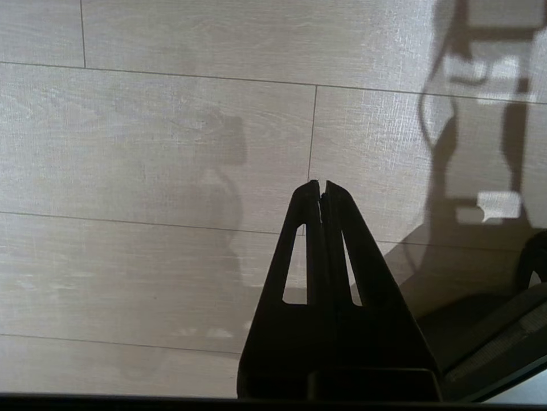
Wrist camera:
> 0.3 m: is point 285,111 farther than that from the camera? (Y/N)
Y
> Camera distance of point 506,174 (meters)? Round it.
Close to 0.47 m.
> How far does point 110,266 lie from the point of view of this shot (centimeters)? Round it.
Its depth is about 55 cm.
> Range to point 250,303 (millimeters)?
The camera is 545 mm from point 250,303.
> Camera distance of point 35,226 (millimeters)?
Point 35,226 sits about 537 mm away.
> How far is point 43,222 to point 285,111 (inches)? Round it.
I'd say 15 in.
